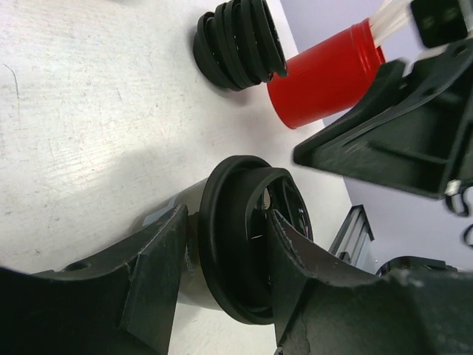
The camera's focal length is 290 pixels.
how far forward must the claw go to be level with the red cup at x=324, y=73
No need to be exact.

288 mm

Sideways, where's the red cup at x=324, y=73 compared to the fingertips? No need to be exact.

right: 125 mm

